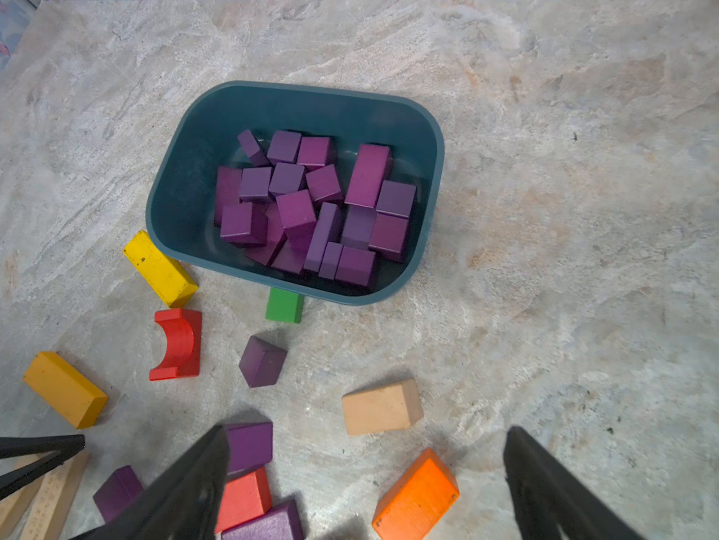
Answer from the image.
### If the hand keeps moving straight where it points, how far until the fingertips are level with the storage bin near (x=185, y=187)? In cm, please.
Looks like 22 centimetres.

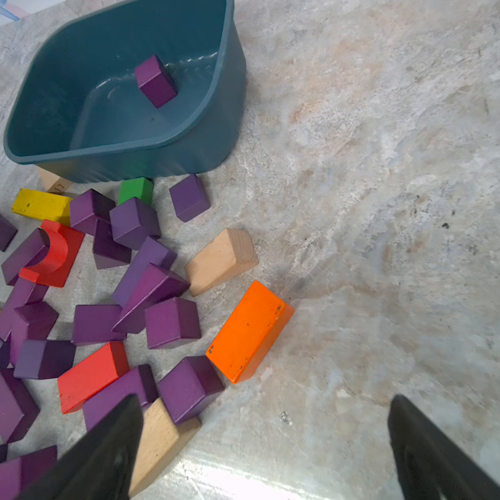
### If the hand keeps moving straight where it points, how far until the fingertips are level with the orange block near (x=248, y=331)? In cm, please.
Looks like 10 centimetres.

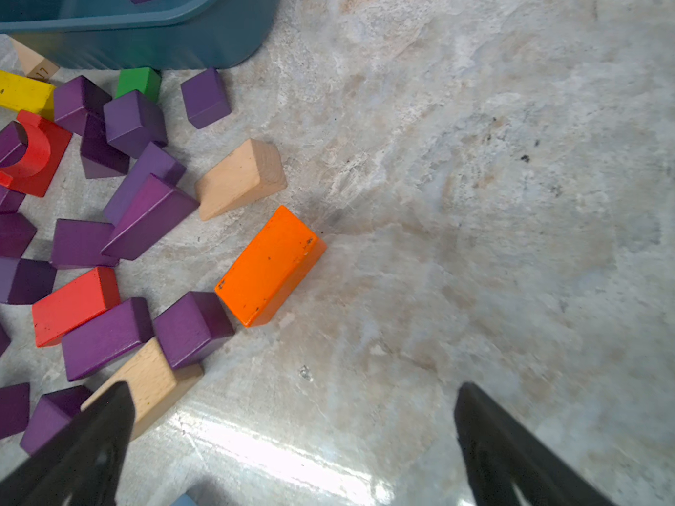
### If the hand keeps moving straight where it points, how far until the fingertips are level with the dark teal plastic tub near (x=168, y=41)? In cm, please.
Looks like 19 centimetres.

